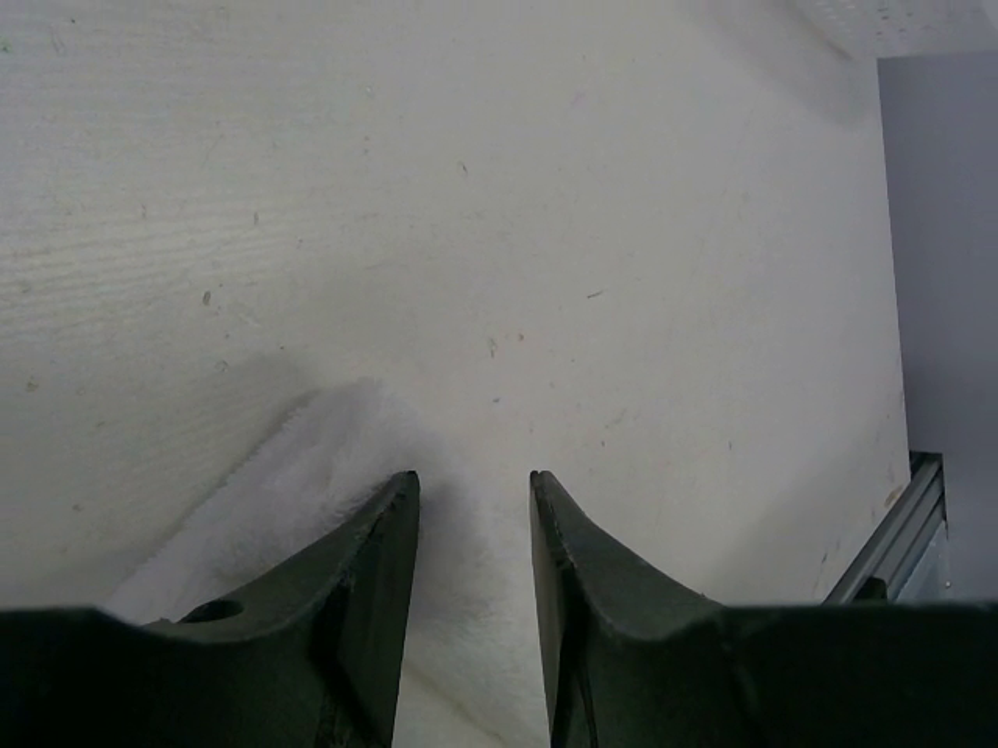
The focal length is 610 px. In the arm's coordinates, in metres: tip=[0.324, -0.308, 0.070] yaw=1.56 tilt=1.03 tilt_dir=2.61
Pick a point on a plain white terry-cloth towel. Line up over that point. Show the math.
Plain white terry-cloth towel: pixel (337, 435)
Spot straight below the gripper: (364, 454)
Gap right in the picture ≈ -0.009 m
Gap up in the picture ≈ 0.007 m
Picture right, in the arm's axes = (cos(yaw), sin(yaw)) = (cos(1.56), sin(1.56)) = (0.011, 1.000)
Picture up, in the arm's axes = (-sin(yaw), cos(yaw)) = (-1.000, 0.011)
Move = gap right × picture right + gap up × picture up = -0.009 × (0.011, 1.000) + 0.007 × (-1.000, 0.011) = (-0.007, -0.009) m
Goal = tip + move = (0.324, -0.308) + (-0.007, -0.009) = (0.317, -0.317) m
Distance to move = √((-0.007)² + (-0.009)²) = 0.011 m
Lined up before moving (within 0.02 m)? 0.011 < 0.02, so yes
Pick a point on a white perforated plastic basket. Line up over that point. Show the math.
White perforated plastic basket: pixel (864, 27)
Spot straight below the gripper: (364, 454)
Gap right in the picture ≈ 0.335 m
Gap up in the picture ≈ 0.250 m
Picture right, in the arm's axes = (cos(yaw), sin(yaw)) = (cos(1.56), sin(1.56)) = (0.011, 1.000)
Picture up, in the arm's axes = (-sin(yaw), cos(yaw)) = (-1.000, 0.011)
Move = gap right × picture right + gap up × picture up = 0.335 × (0.011, 1.000) + 0.250 × (-1.000, 0.011) = (-0.246, 0.338) m
Goal = tip + move = (0.324, -0.308) + (-0.246, 0.338) = (0.078, 0.030) m
Distance to move = √((-0.246)² + 0.338²) = 0.418 m
Lined up before moving (within 0.02 m)? 0.418 ≥ 0.02, so no
